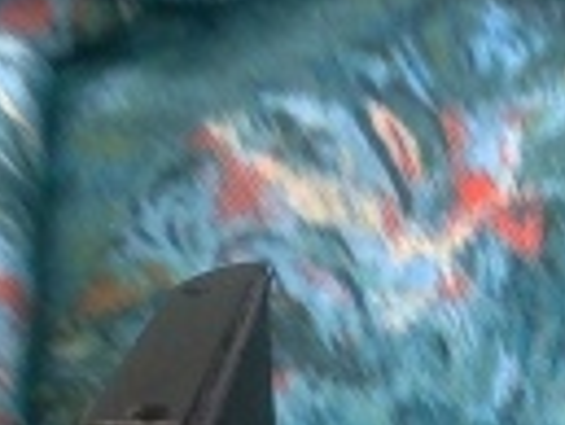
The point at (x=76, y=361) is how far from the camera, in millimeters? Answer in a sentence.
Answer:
The distance from the camera to the point at (x=76, y=361) is 147 millimeters.
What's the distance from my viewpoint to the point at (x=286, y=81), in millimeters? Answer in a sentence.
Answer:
From where the picture was taken, the point at (x=286, y=81) is about 174 millimeters away.
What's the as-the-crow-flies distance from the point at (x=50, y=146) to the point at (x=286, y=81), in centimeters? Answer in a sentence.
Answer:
Between the point at (x=50, y=146) and the point at (x=286, y=81), the distance is 4.2 centimeters.
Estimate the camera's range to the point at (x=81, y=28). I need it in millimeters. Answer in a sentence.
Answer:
The distance between the lens and the point at (x=81, y=28) is 177 millimeters.
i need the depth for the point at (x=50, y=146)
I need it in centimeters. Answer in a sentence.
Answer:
Seen from the camera, the point at (x=50, y=146) lies at a depth of 17.0 centimeters.
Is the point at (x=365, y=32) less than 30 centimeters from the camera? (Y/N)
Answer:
Y
